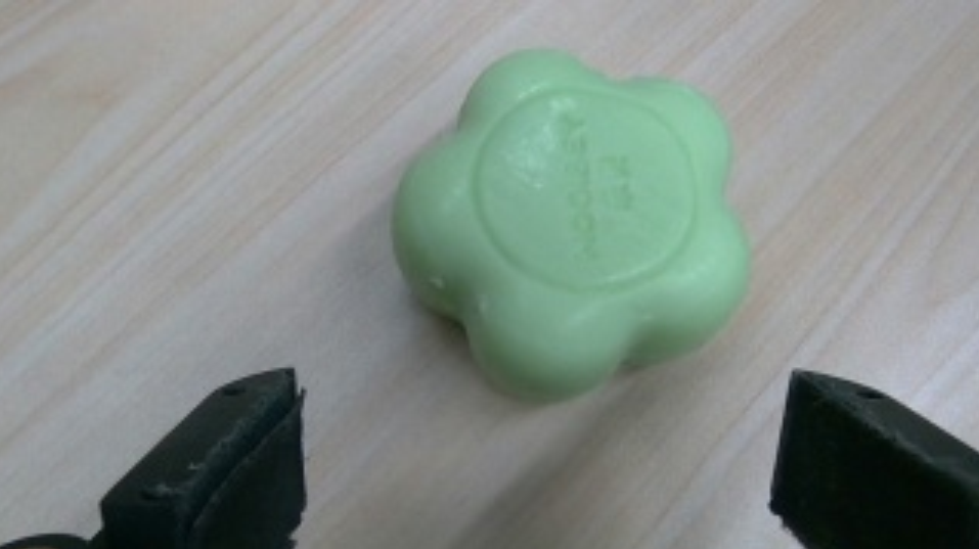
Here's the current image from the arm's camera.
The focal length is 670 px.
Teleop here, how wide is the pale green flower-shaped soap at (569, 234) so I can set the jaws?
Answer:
0.062 metres
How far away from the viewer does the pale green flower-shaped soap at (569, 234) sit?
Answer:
Close to 0.110 metres.
